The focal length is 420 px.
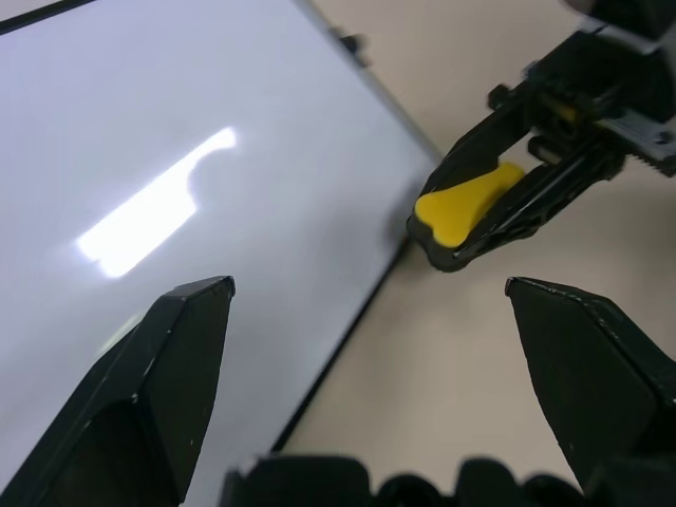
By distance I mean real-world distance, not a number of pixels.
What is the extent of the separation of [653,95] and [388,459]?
0.584ft

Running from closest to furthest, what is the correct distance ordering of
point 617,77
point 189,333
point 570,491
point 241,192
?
point 570,491
point 189,333
point 617,77
point 241,192

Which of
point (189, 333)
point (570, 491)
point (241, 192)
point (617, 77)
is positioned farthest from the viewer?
point (241, 192)

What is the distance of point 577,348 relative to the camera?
0.251 feet

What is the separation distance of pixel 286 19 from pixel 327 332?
193 mm

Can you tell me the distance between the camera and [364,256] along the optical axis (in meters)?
0.231

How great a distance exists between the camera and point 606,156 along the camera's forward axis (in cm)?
16.3

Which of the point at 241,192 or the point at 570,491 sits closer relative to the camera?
the point at 570,491

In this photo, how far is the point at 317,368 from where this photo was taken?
198 millimetres

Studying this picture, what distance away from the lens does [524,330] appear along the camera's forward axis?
0.099 meters

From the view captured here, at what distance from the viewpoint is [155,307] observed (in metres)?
0.075

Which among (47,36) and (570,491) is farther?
(47,36)

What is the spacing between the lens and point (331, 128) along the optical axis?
0.814ft

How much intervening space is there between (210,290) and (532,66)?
0.165 metres

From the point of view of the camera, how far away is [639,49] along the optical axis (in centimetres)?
15.3

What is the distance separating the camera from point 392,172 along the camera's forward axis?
10.36 inches

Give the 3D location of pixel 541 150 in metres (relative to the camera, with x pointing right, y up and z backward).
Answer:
(0.095, 0.049, -0.192)

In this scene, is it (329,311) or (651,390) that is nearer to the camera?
(651,390)

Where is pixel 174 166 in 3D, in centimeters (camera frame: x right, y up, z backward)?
(-7.4, 4.1, -18.8)

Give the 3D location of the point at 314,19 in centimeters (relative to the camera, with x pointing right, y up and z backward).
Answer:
(-1.5, 15.5, -27.1)

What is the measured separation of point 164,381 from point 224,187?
0.146 metres

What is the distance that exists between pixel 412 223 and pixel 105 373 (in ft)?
0.466
